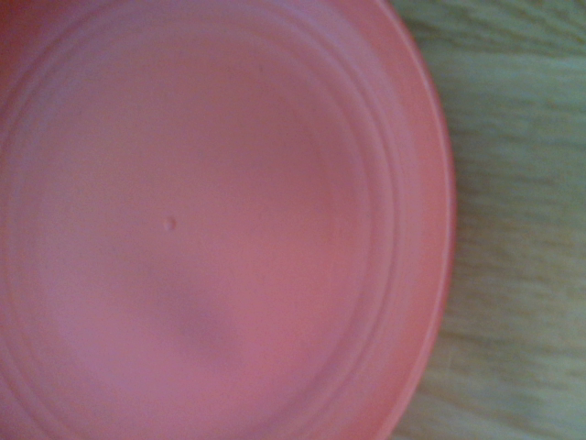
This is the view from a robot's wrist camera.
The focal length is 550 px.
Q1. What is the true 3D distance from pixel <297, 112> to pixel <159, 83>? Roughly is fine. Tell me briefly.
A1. It's about 2 inches.

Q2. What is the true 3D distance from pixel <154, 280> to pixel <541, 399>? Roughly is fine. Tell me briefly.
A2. It's about 5 inches.

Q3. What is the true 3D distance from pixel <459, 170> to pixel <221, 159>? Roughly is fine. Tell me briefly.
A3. It's about 3 inches.

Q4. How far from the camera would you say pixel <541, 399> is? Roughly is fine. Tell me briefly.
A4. Depth: 7 inches.

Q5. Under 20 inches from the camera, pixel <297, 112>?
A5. yes

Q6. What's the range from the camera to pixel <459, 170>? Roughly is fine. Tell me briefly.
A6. Close to 7 inches.

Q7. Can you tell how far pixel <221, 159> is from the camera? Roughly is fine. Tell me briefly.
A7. 8 inches or so.

